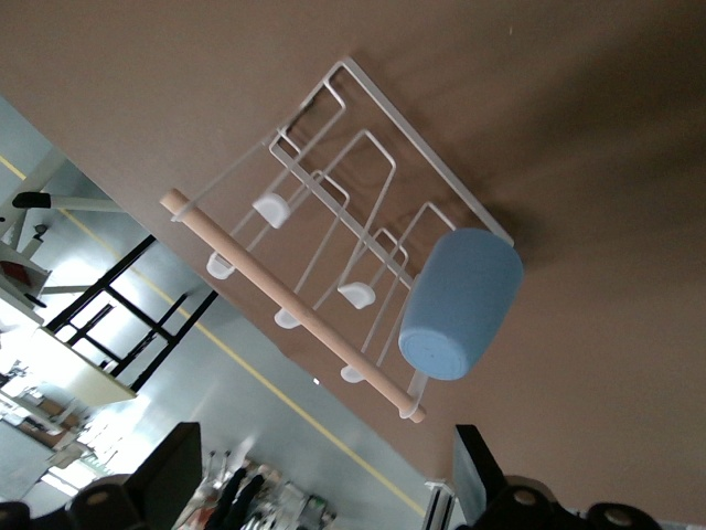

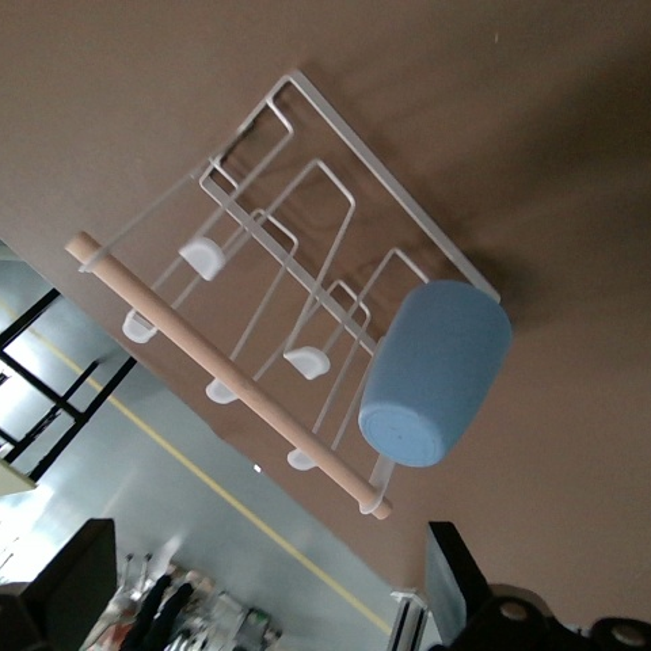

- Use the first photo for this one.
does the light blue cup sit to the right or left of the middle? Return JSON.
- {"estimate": "right"}
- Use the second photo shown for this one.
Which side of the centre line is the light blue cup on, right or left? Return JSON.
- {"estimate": "right"}
